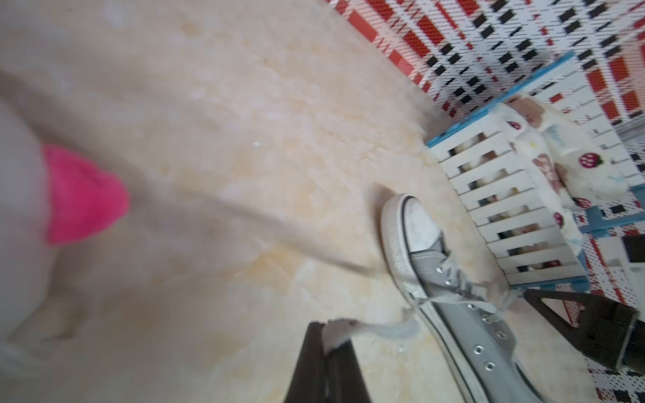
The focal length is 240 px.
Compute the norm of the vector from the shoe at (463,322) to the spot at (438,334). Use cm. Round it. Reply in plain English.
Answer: Measured in 3D, the distance from the shoe at (463,322) to the spot at (438,334) is 3 centimeters.
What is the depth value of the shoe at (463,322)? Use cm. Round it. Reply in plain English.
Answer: The estimated depth of the shoe at (463,322) from the camera is 24 centimeters.
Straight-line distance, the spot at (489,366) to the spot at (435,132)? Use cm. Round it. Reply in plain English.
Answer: The Euclidean distance from the spot at (489,366) to the spot at (435,132) measures 38 centimeters.
